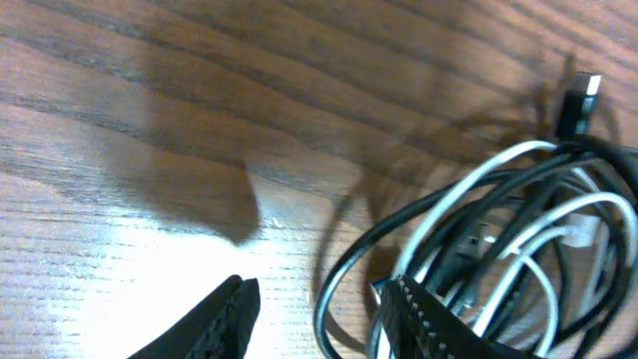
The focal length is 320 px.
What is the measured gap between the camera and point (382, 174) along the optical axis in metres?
0.114

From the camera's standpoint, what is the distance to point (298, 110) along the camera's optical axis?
9.9 centimetres

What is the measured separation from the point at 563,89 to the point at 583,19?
0.079ft

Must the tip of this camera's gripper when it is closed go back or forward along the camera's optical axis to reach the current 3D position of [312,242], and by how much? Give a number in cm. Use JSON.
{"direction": "forward", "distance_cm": 2.1}

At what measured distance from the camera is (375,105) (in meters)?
0.105

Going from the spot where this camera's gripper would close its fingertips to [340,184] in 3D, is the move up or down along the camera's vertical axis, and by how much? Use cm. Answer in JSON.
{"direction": "up", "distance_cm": 3.2}

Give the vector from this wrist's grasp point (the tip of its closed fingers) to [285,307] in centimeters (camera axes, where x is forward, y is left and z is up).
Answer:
(2.7, 1.3, -1.5)

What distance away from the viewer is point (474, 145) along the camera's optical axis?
121 millimetres

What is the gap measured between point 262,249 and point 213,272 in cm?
1.8

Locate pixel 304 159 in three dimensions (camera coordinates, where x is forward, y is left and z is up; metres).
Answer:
(0.105, 0.005, 0.007)

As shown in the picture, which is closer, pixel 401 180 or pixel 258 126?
pixel 258 126

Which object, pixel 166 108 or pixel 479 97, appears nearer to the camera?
pixel 166 108

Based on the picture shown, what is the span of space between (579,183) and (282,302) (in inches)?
4.86

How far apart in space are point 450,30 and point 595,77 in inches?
2.57

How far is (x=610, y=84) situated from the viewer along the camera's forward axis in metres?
0.129

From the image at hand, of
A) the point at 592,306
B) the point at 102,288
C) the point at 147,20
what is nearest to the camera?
the point at 147,20

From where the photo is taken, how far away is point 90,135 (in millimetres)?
86

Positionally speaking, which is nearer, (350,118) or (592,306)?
(350,118)

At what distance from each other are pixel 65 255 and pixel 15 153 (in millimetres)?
32

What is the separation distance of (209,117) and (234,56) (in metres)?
0.018

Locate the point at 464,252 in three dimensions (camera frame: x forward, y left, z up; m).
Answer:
(0.121, -0.053, -0.027)

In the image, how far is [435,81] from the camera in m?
0.108

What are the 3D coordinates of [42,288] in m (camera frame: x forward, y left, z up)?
(0.096, 0.084, -0.033)

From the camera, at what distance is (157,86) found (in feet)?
0.283

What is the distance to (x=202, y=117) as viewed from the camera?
0.092 meters

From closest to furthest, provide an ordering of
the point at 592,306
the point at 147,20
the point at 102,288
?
the point at 147,20
the point at 102,288
the point at 592,306

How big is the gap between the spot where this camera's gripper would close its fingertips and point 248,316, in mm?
23
